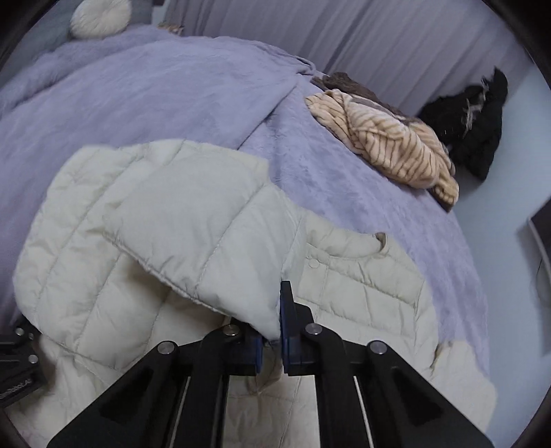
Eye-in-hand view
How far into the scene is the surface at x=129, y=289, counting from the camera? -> 11.2 cm
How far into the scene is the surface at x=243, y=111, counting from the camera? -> 32.1 cm
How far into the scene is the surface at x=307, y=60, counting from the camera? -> 85.0 cm
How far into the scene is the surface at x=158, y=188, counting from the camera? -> 10.5 cm
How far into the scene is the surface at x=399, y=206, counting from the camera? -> 36.4 cm
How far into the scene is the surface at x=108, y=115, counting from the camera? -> 21.2 cm
